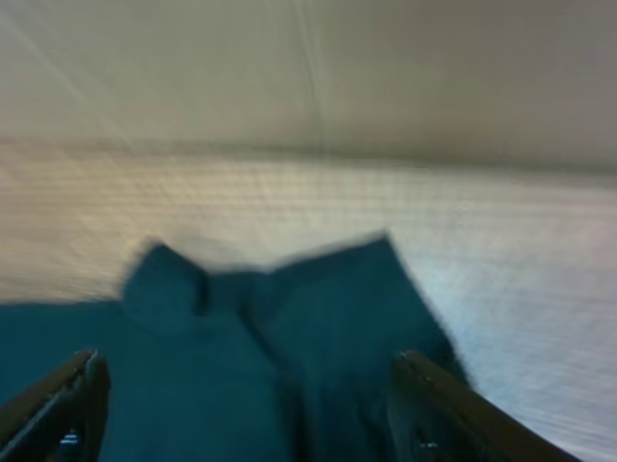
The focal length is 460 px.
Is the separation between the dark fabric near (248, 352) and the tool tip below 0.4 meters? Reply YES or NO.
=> YES
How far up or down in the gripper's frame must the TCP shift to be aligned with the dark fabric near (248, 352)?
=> 0.102 meters down
